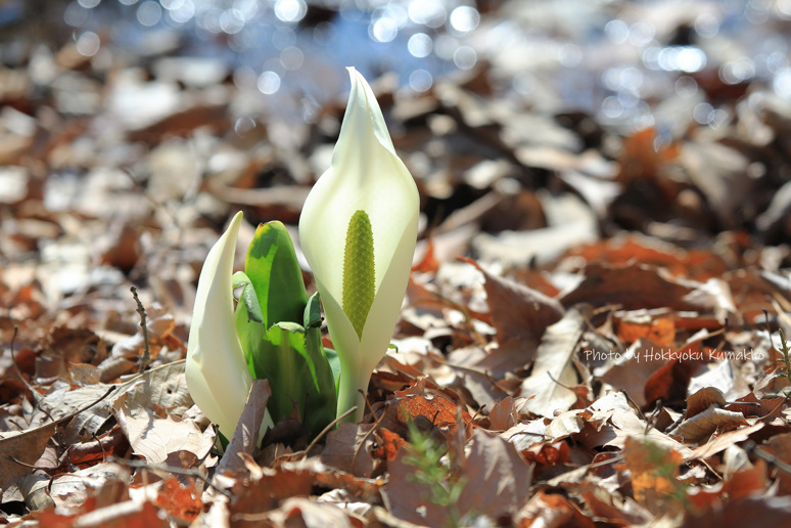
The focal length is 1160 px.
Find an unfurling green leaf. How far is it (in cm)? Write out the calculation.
Location: (284, 332)
Endpoints: (259, 226), (313, 434)
Size in pixels = √((313 − 259)² + (434 − 226)²) = 215 px
Real size ≈ 9.3 cm
Depth = focal length × real size ÷ size in pixels = 1160 × 9.3 ÷ 215 = 50.2 cm
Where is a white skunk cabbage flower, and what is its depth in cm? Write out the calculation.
Location: (361, 240)
Endpoints: (355, 420), (361, 77)
Size in pixels = √((361 − 355)² + (420 − 77)²) = 343 px
Real size ≈ 14.6 cm
Depth = focal length × real size ÷ size in pixels = 1160 × 14.6 ÷ 343 = 49.4 cm
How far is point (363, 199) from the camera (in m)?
0.495
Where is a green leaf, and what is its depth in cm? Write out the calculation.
Location: (296, 375)
Endpoints: (274, 324), (321, 429)
Size in pixels = √((321 − 274)² + (429 − 324)²) = 115 px
Real size ≈ 5.0 cm
Depth = focal length × real size ÷ size in pixels = 1160 × 5.0 ÷ 115 = 50.4 cm
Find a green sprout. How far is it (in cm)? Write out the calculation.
Location: (434, 473)
Endpoints: (408, 419), (460, 526)
Size in pixels = √((460 − 408)² + (526 − 419)²) = 119 px
Real size ≈ 4.5 cm
Depth = focal length × real size ÷ size in pixels = 1160 × 4.5 ÷ 119 = 43.9 cm
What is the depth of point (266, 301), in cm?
50.9
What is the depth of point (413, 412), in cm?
52.8
